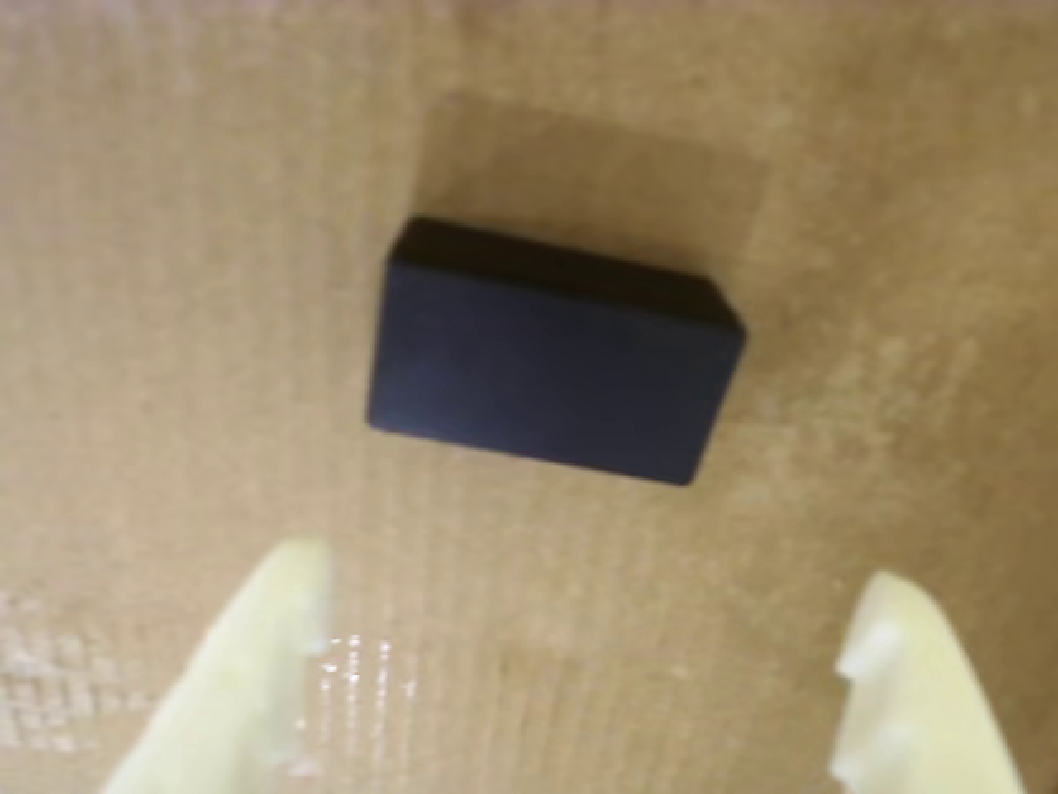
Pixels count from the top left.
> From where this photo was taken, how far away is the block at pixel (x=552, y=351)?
About 13.3 cm.
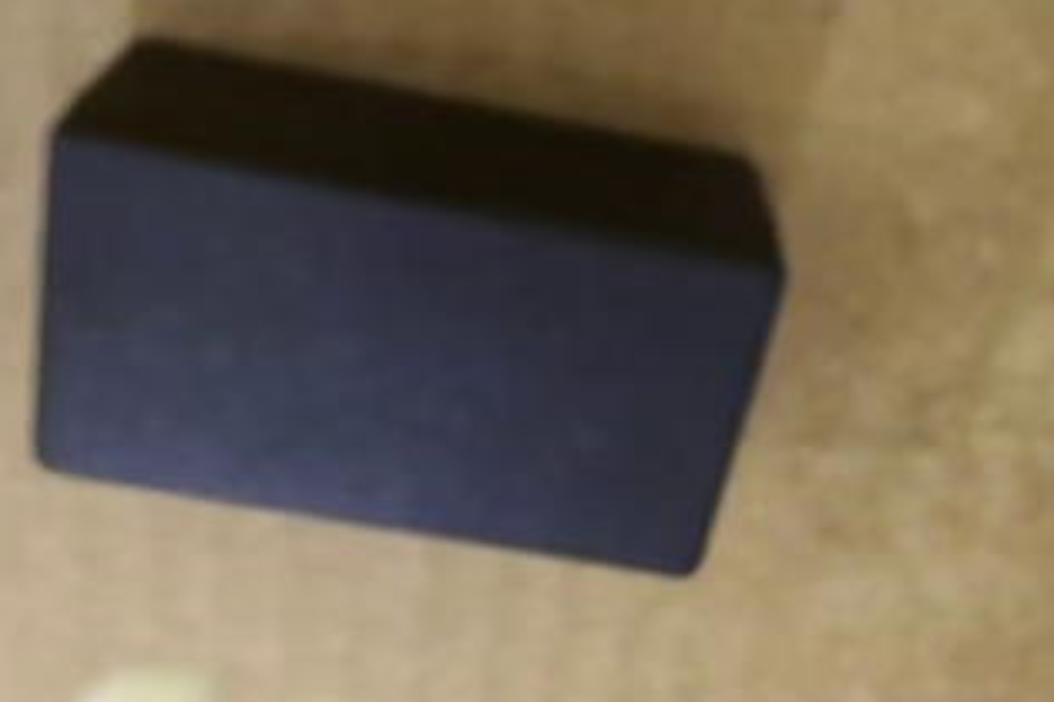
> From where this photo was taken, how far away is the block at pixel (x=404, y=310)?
About 13.4 cm.
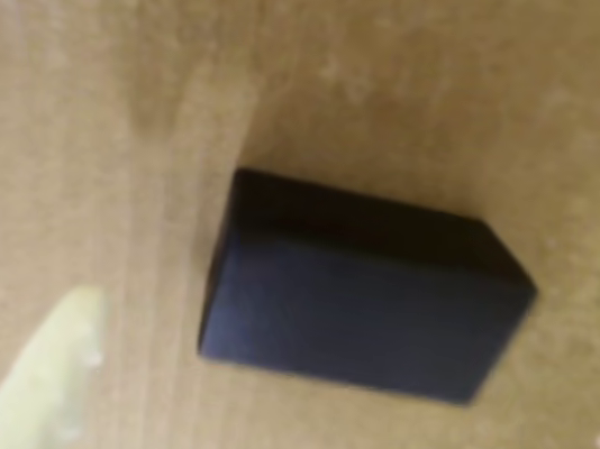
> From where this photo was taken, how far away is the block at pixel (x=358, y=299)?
About 10.4 cm.
